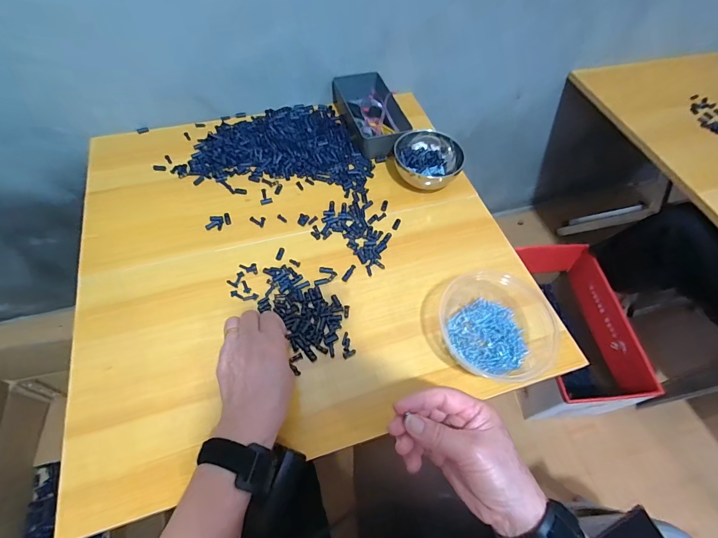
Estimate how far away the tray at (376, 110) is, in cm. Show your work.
Edge pixels: (340, 76), (388, 156)
Actual span ≈ 16.8 cm
Span in the image = √((388 − 340)² + (156 − 76)²) = 93 px
Focal length ≈ 370 px
Depth = focal length × actual span ÷ span in the image = 370 × 16.8 ÷ 93 = 66.8 cm
